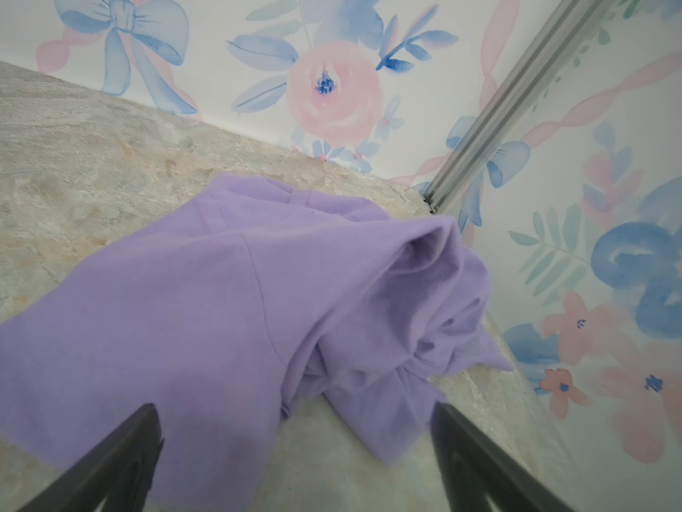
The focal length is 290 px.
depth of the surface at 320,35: 35.7 cm
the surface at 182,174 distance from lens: 28.0 cm
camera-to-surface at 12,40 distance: 28.0 cm
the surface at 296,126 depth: 42.4 cm
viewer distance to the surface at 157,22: 30.7 cm
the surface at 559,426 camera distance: 34.8 cm
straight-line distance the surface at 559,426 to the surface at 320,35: 49.9 cm
